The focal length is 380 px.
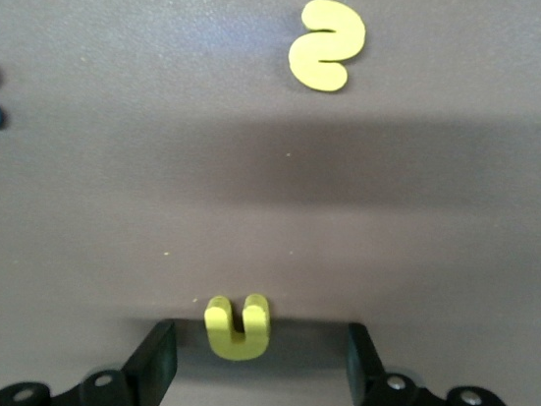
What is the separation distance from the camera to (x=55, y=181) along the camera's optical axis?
140 millimetres

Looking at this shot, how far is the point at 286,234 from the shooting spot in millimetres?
139

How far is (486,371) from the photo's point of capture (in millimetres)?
149

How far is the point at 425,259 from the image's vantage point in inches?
5.41

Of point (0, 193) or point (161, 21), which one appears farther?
point (0, 193)

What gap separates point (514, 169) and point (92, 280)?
0.160 m

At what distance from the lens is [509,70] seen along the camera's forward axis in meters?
0.117

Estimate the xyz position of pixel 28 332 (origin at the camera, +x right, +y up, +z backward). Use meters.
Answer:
(-0.099, -0.053, -0.160)

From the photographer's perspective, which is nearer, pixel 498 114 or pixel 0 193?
pixel 498 114

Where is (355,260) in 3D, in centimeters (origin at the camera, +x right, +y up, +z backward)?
(3.2, -2.1, -13.9)

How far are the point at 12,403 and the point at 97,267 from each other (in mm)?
54

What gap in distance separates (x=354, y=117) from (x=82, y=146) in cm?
9.5

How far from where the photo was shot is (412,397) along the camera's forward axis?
0.103m

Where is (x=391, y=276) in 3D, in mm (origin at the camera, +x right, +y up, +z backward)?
(45, -28, -140)

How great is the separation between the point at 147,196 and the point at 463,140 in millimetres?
112

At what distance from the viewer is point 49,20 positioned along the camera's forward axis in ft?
0.407

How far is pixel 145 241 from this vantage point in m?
0.144

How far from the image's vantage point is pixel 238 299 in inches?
5.83

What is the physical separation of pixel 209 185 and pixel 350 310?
0.071 meters

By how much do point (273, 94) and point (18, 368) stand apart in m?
0.156
